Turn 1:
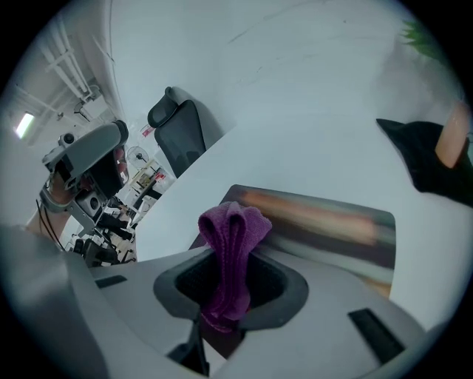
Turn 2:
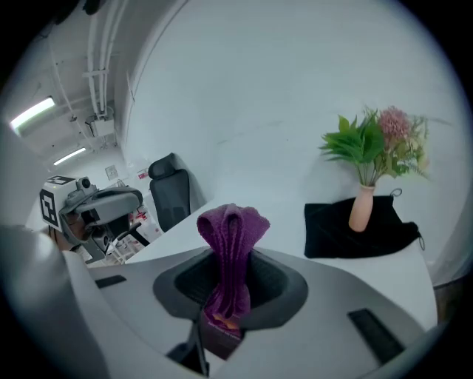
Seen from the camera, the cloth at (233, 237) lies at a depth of 83 millimetres.
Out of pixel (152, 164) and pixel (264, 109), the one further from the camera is pixel (152, 164).
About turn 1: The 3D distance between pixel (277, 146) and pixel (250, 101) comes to 267 millimetres.
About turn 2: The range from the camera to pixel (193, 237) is 397 millimetres.
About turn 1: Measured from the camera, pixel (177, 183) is 346 millimetres away.
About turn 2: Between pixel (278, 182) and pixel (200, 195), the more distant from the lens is pixel (200, 195).
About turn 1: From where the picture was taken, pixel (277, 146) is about 236 millimetres away.
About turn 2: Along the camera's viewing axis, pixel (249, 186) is 534 millimetres out.
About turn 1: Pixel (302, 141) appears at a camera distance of 211 millimetres.
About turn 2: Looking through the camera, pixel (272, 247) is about 278 millimetres away.
